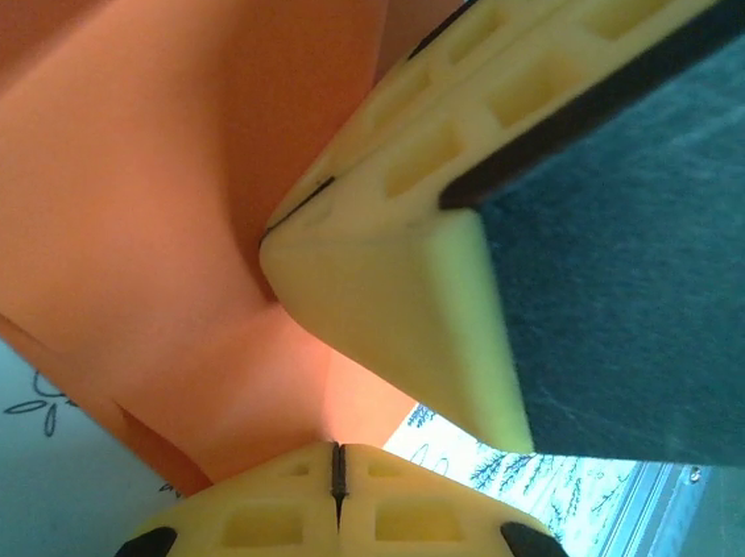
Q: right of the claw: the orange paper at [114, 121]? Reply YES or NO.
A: NO
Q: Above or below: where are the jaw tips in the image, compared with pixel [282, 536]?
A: above
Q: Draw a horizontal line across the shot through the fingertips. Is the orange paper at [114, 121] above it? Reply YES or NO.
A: YES
